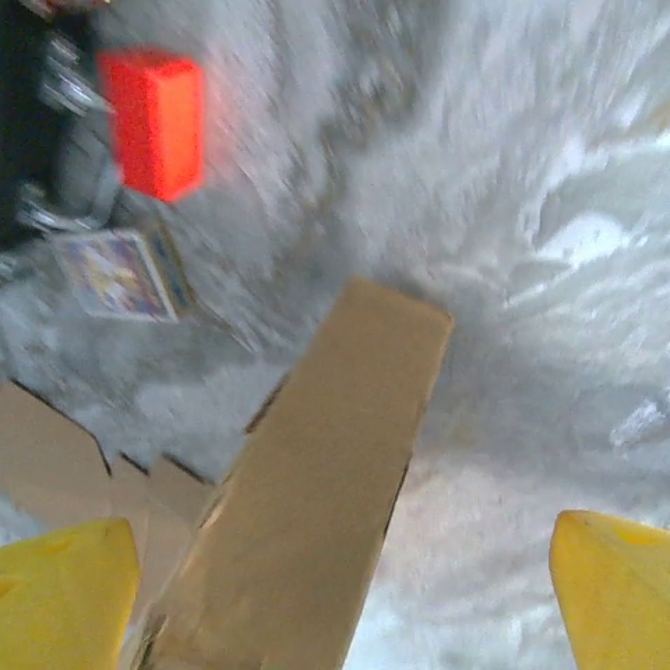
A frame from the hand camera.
How far is the red block from the tool's pointing line, up or down, in the wrist camera image?
7.0 centimetres up in the tool frame.

Estimate how far the red block sits to the left or right of the gripper tips.
It's 8.0 centimetres left.

would 9 centimetres of forward travel leave the gripper short of the red block
yes

